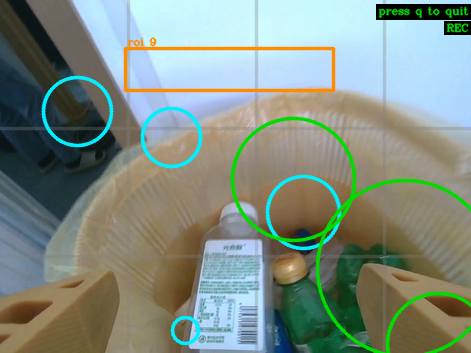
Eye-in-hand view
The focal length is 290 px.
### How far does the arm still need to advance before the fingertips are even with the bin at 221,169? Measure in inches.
6.8

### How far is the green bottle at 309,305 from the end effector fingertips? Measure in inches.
7.2

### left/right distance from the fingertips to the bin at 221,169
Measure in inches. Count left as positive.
0.5

